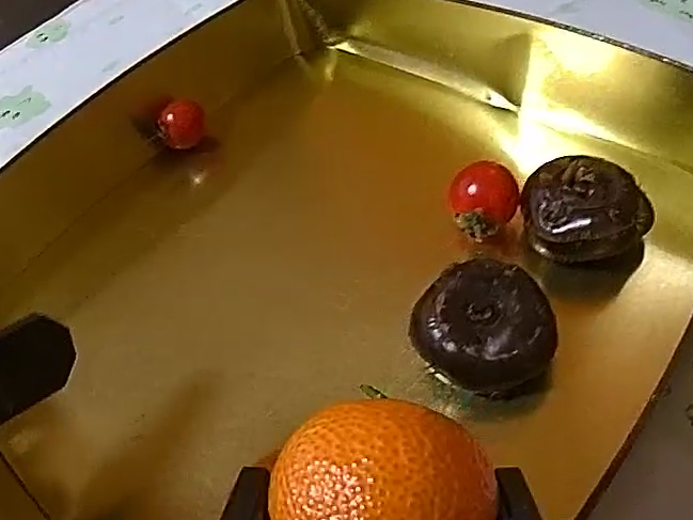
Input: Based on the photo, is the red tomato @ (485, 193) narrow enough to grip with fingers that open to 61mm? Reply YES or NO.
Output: YES
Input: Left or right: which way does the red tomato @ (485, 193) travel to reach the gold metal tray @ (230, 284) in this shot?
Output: left
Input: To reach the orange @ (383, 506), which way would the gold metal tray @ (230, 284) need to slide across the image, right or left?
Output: right
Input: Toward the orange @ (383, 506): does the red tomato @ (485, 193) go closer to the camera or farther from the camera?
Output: closer
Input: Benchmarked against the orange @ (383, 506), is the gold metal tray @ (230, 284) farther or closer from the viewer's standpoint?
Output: farther
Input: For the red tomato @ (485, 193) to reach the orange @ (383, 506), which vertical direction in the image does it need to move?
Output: down
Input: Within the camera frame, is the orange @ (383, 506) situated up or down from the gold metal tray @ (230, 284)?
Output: down
